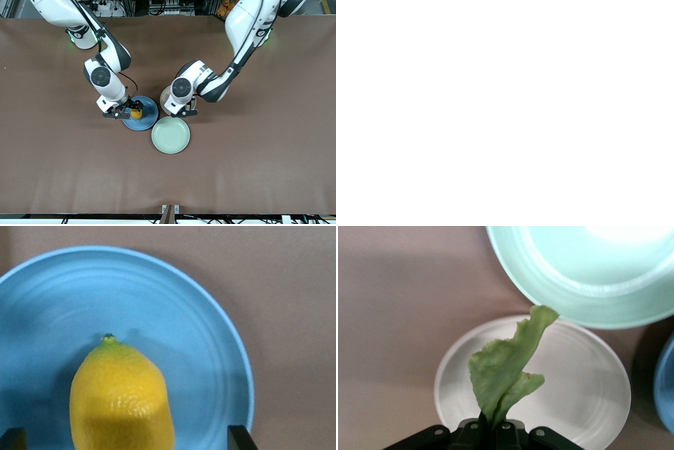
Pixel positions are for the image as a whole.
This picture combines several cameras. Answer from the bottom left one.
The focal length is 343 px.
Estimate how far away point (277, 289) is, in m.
0.222
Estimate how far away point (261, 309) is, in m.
0.225
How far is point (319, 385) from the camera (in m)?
0.229
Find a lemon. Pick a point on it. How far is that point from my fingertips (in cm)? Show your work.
Where the fingertips would meet: at (127, 430), depth ~ 16.4 cm
Lemon: at (122, 413), depth ~ 17.6 cm
Ahead = object depth - fingertip depth = 17.6 - 16.4 = 1.2 cm
Right of the fingertips ~ -0.4 cm
Down from the fingertips ~ -0.5 cm
Distance = sqrt(ahead**2 + right**2 + down**2) = sqrt(1.2**2 + (-0.4)**2 + (-0.5)**2) = 1.4 cm
